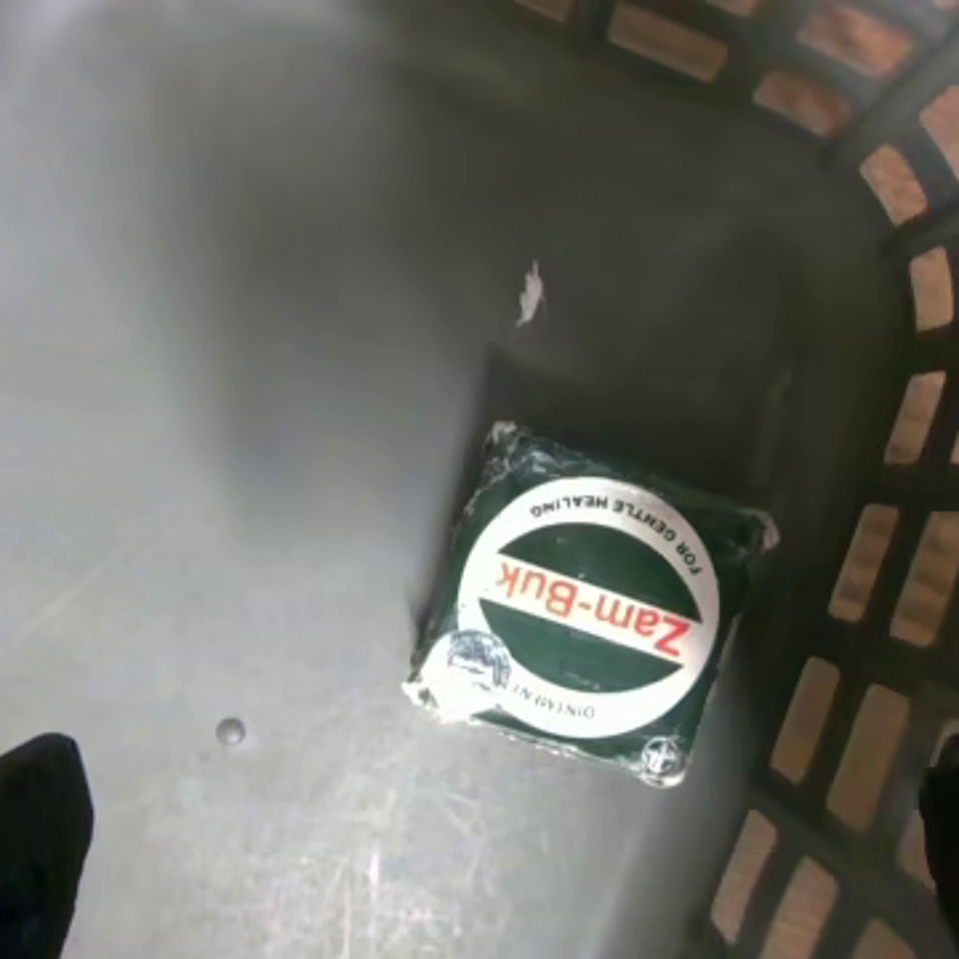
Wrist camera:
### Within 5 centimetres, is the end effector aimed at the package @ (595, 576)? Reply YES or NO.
YES

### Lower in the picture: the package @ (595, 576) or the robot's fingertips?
the robot's fingertips

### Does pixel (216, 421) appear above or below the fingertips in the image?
above

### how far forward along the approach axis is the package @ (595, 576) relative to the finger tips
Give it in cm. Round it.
8 centimetres

